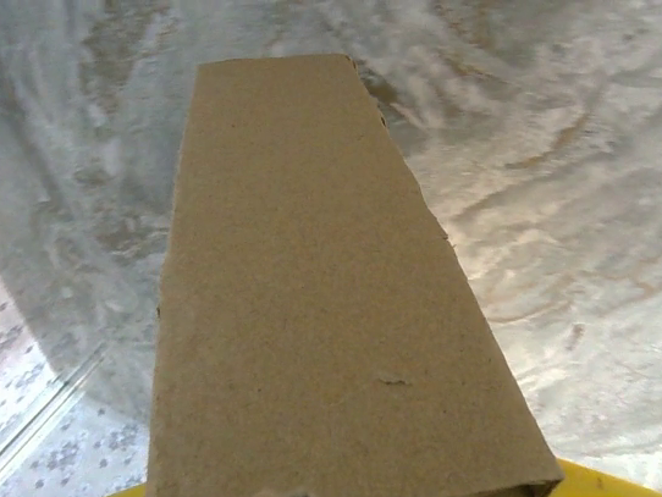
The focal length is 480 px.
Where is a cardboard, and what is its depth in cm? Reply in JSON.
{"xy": [330, 363], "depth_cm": 7.5}
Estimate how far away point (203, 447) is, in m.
0.065
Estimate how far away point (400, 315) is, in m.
0.082
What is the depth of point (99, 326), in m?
0.540
